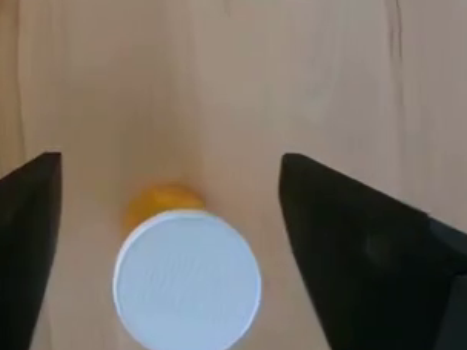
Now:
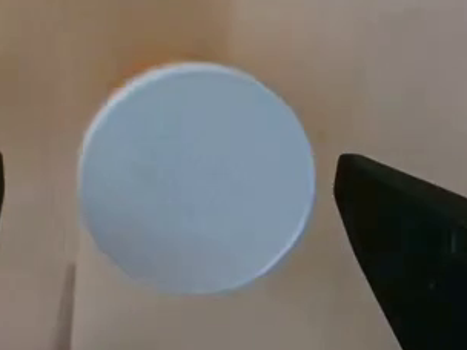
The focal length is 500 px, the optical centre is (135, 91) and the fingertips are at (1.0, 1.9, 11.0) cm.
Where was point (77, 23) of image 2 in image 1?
[96, 174]
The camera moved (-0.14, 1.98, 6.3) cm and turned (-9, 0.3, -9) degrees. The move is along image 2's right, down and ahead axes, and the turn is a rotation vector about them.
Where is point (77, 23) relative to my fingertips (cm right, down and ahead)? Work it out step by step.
In image 1: (96, 174)
Lens distortion: small
Without the rotation = (96, 174) rotated by (9, -0.3, 9) degrees = (88, 88)
Disparity in y = 88 − 23 = 65 px
Pixels from centre = 88 − 91 = -3 px
Depth = (focal length × move down − pixels from centre × move ahead) / disparity = (500 × 1.98 − (-3) × 6.3) / 65 = (990 − (-18.9)) / 65 = 1008.9 / 65 = 15.5 cm
Right of the camera = (x − centre x) × depth / focal length = (77 − 135) × 15.5 / 500 = -1.8 cm
Down from the camera = (y − centre y) × depth / focal length = (23 − 91) × 15.5 / 500 = -2.1 cm
Offset = (right, down, depth) − fingertips = (-1.8, -2.1, 15.5) − (1.0, 1.9, 11.0) = (-2.8, -4.0, 4.5) cm
If I closed now, would that point be between the fingertips? no
